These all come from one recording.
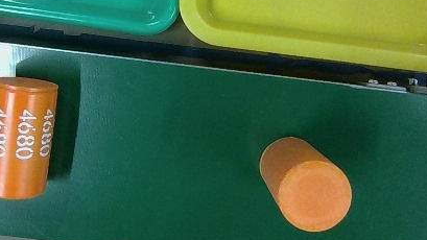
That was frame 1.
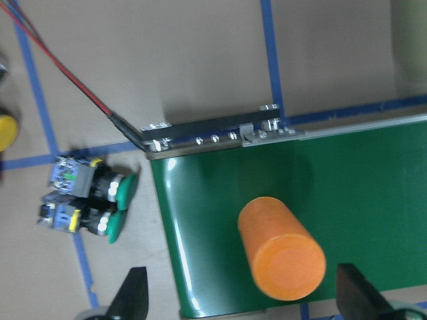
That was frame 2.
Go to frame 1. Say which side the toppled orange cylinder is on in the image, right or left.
right
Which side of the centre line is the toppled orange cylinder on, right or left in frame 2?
right
